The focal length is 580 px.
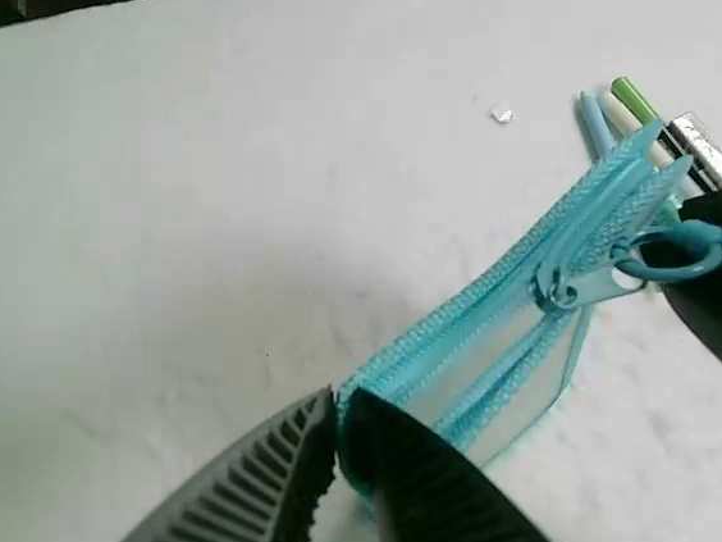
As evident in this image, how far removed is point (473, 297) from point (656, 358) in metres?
0.213

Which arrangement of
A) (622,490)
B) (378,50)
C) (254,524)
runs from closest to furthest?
(254,524) < (622,490) < (378,50)

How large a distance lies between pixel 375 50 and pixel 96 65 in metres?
0.186

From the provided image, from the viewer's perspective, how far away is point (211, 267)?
1.125 feet

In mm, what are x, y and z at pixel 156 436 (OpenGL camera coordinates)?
(-110, -89, -312)

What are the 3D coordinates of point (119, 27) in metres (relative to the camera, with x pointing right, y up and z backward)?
(-0.164, 0.166, -0.401)

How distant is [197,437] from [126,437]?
3.9 cm

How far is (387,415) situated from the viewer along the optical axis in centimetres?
11.6

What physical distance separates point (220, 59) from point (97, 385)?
221mm

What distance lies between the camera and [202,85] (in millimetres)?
384

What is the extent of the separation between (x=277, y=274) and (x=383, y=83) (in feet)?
0.476

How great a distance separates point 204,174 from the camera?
36.3 cm

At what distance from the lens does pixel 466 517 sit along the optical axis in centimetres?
8.8

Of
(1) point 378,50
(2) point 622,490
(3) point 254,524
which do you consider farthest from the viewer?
(1) point 378,50

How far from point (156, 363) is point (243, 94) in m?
0.180

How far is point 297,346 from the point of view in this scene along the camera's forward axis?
0.325 metres

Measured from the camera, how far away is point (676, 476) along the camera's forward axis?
0.285 metres

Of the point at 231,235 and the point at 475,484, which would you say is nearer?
the point at 475,484

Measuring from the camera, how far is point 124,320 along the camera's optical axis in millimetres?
334

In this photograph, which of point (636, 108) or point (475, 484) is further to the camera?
point (636, 108)

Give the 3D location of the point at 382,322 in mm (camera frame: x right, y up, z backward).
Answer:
(12, -29, -327)

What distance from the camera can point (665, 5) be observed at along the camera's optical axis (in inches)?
15.37

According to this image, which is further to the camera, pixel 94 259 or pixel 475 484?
pixel 94 259
